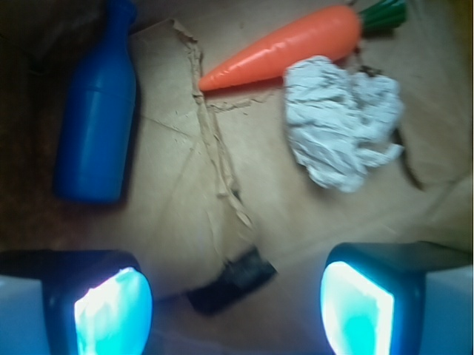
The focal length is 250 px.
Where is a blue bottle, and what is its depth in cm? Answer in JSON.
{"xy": [91, 157], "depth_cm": 11.8}
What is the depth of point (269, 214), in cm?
14.1
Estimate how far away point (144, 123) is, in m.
0.144
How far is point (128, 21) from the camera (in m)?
0.131
